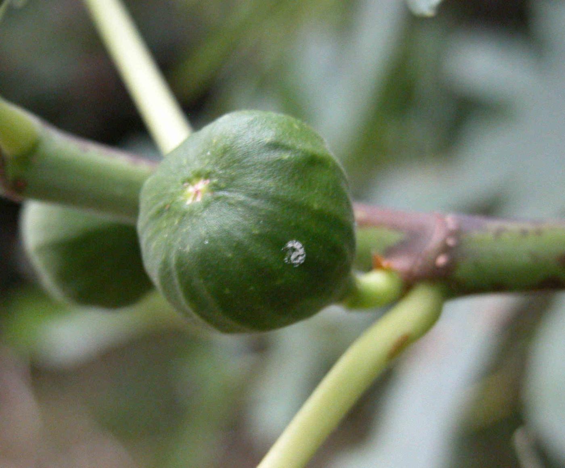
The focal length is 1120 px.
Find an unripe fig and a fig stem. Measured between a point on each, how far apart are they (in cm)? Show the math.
Unripe fig: pixel (248, 223), depth ≈ 14.9 cm
Fig stem: pixel (374, 289), depth ≈ 16.9 cm
Offset in the image plane ≈ 2.1 cm
Depth offset = 16.9 - 14.9 = 2.0 cm
Distance = √(offset in the image plane² + depth offset²) = √(2.1² + 2.0²) = 2.9 cm
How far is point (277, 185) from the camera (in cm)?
15.0
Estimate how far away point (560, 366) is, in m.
0.21
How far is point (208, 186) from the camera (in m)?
0.15
